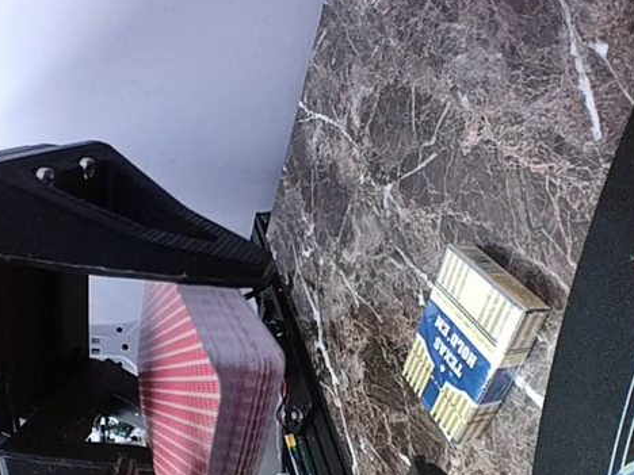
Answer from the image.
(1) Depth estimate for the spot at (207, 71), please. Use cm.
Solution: Close to 51.6 cm.
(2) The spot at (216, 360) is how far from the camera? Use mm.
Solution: The spot at (216, 360) sits about 82 mm away.
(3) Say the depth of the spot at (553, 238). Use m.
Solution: Close to 0.203 m.
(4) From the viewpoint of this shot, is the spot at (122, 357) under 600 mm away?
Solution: yep
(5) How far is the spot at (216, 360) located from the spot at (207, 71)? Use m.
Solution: It comes to 0.498 m.
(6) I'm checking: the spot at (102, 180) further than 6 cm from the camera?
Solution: yep
